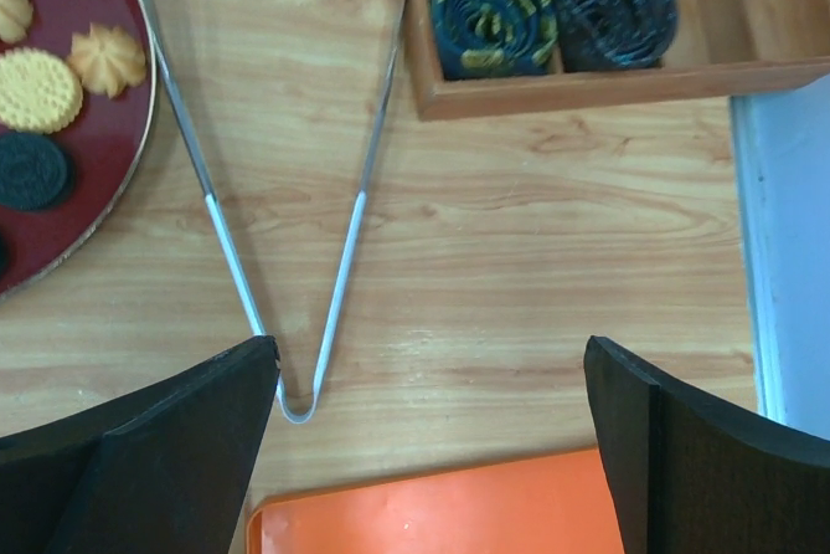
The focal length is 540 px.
**Question:** If I rotate the picture 90 degrees clockwise, is the gripper below or above the black cookie near <22, 167>?
**Answer:** below

**Question:** To spot the black cookie near <22, 167> near the end of an edge-to-edge sweep of the photo, should the sweep begin at the left or right edge?
**Answer:** right

